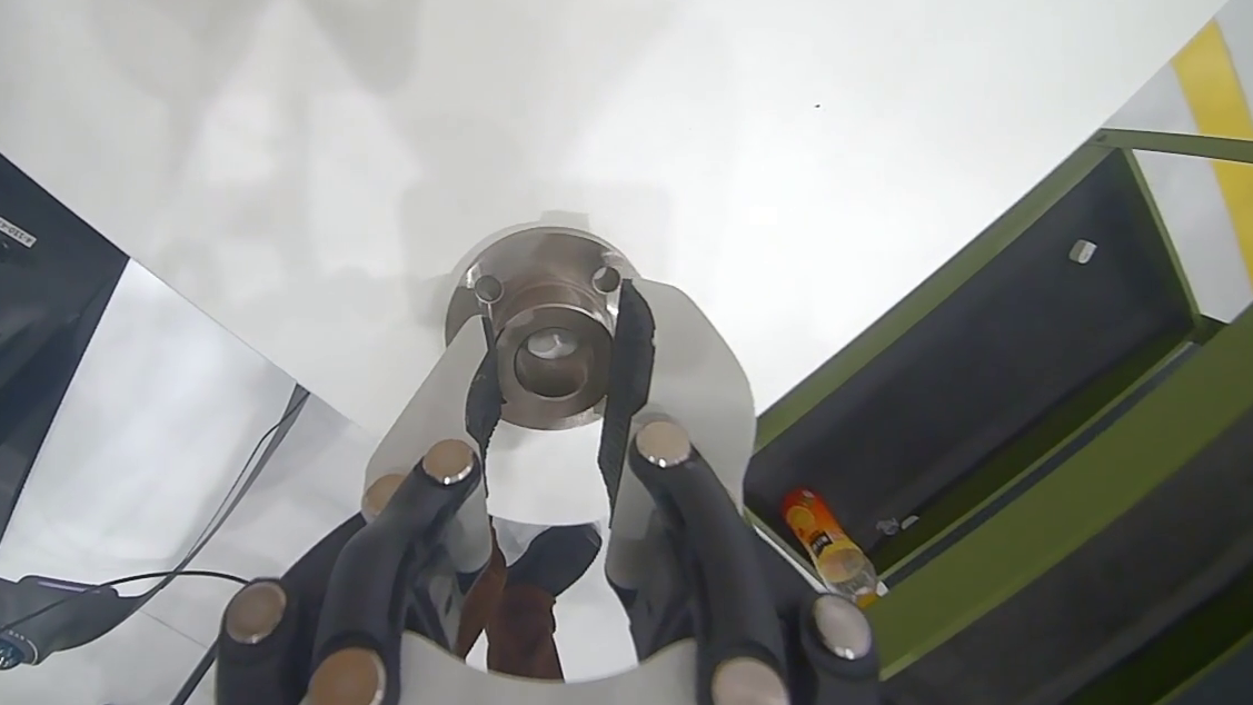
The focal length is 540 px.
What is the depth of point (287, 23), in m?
0.120
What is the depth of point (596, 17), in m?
0.118
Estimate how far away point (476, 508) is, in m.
0.085
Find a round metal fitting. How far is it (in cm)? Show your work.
Position in the image: (549, 286)
Opposite edges: (510, 421), (556, 226)
Apparent size = sqrt((556 - 510)^2 + (421 - 226)^2) = 200 px
Physical size: about 4.9 cm
Distance = focal length * physical size / apparent size = 540 * 4.9 / 200 = 13.2 cm
